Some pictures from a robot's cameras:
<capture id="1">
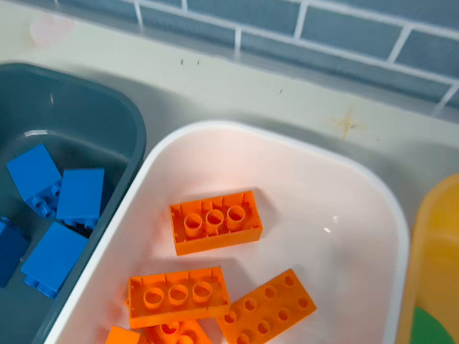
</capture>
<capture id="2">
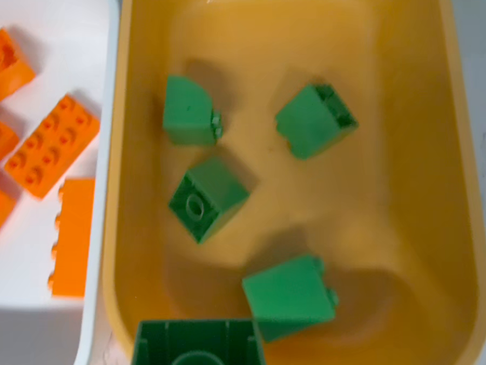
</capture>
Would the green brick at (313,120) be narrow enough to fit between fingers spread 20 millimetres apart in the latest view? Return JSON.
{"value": false}
